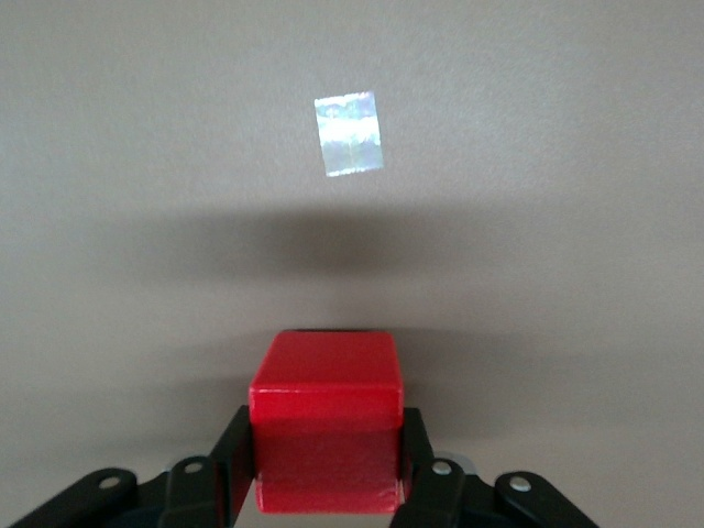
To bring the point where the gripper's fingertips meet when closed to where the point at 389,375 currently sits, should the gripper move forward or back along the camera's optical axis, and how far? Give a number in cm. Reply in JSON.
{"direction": "back", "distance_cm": 1.9}

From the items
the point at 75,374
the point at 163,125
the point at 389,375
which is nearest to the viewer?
the point at 389,375

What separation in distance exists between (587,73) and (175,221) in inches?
6.81

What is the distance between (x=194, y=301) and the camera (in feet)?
0.591

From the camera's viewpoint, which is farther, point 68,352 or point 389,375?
point 68,352

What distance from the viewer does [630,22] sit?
160mm

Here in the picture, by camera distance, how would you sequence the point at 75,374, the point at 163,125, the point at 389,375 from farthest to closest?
the point at 75,374 > the point at 163,125 > the point at 389,375

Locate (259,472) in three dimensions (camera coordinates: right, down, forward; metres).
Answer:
(-0.032, 0.068, 0.142)

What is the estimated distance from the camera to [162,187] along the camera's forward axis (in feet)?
0.559

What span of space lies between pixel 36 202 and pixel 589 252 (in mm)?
228

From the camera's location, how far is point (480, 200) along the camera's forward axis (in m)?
0.173

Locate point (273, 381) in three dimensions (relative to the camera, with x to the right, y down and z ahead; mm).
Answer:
(-27, 37, 142)

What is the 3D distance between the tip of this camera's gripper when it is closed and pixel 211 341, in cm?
6.3

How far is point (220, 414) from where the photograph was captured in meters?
0.191

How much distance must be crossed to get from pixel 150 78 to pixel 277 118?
5.1cm

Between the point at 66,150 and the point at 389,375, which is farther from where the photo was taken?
the point at 66,150

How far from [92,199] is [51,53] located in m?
0.055

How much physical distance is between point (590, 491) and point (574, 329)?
0.271ft

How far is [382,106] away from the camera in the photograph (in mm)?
165

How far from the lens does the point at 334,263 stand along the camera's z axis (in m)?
0.178

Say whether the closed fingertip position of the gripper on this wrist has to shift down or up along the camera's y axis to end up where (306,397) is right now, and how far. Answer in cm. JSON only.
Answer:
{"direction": "up", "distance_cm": 2.0}

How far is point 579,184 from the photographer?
0.172 metres

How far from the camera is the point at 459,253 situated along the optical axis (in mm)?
177

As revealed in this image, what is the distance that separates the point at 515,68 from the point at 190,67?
4.89 inches

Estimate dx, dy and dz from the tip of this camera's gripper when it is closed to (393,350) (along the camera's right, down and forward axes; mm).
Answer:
(25, -31, 2)

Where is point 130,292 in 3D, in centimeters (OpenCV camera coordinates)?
(-9.5, 1.0, 17.9)

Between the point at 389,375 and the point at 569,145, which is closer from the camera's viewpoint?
the point at 389,375
